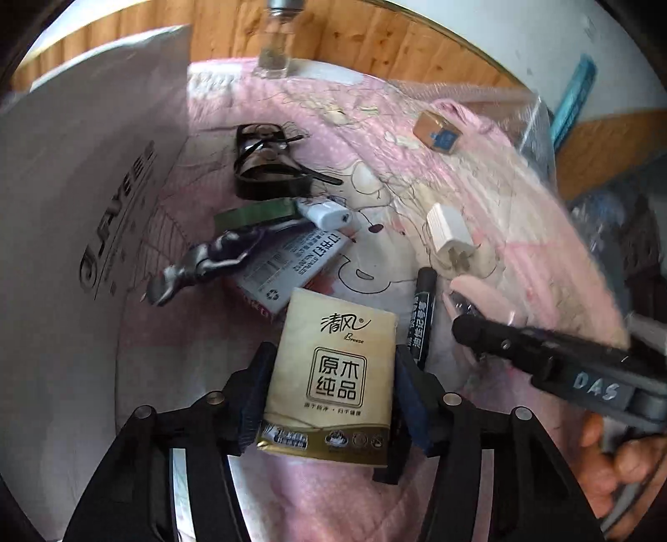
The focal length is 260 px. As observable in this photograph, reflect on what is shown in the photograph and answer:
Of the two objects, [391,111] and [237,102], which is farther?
[391,111]

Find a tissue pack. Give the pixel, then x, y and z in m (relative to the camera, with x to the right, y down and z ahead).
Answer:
[334,367], at (0.000, 0.033, 0.097)

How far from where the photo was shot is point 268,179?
0.14 metres

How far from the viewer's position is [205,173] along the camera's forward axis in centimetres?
17.4

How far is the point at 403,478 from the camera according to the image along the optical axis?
10.0 cm

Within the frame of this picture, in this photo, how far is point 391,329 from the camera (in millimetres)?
113

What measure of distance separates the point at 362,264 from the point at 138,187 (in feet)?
0.50

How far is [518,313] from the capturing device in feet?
0.40

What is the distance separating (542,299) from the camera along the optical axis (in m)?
0.21

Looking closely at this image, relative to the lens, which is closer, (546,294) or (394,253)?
(394,253)

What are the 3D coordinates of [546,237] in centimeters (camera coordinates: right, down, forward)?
(33.9, -7.2, 29.9)

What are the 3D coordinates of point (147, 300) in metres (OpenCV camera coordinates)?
(-0.102, 0.010, 0.114)

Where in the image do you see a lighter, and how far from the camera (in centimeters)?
(327, 213), 12.6 centimeters

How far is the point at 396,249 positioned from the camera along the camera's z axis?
18.0 centimetres

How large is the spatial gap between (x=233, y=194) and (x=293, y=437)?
16.0cm

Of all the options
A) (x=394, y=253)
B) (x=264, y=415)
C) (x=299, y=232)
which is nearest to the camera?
(x=264, y=415)

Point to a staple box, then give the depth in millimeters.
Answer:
(288, 263), 133 millimeters

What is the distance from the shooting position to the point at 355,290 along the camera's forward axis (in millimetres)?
153

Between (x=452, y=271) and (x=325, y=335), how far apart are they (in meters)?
0.13

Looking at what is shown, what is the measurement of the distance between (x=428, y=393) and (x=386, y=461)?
0.104 ft
